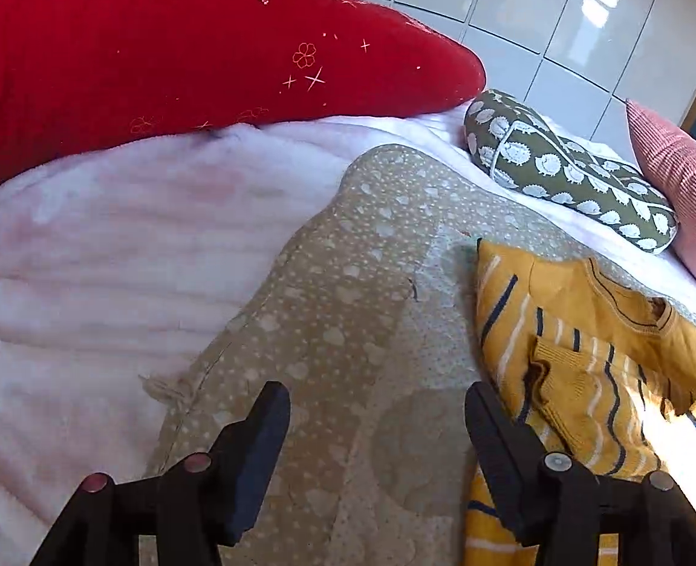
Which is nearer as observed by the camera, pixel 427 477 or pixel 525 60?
pixel 427 477

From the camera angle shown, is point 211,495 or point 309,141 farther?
point 309,141

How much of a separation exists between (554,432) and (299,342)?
15.9 cm

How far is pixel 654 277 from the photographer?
1.399 feet

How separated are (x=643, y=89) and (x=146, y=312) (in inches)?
87.04

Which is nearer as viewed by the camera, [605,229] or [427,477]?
[427,477]

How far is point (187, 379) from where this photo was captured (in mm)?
178

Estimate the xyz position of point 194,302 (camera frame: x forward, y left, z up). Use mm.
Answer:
(218, 96, -12)

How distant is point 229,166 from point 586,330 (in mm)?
384

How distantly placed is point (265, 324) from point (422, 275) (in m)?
0.138

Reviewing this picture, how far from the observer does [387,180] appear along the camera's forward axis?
14.67 inches

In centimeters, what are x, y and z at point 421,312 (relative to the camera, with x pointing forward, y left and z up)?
(26.0, -5.2, -2.1)

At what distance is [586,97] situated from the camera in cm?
146.7

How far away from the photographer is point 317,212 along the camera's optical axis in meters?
0.324

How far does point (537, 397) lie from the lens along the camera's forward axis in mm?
193

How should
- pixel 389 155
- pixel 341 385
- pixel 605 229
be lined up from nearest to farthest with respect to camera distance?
pixel 341 385, pixel 389 155, pixel 605 229

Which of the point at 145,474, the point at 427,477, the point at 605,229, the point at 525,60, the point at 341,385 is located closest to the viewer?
the point at 145,474

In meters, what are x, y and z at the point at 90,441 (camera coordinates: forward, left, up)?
(0.140, 0.130, -0.076)

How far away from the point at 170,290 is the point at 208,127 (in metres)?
0.259

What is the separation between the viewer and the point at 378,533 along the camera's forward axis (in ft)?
0.491

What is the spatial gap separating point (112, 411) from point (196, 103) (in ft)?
1.048

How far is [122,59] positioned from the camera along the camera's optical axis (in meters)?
0.250

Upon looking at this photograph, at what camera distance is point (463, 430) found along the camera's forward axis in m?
0.200
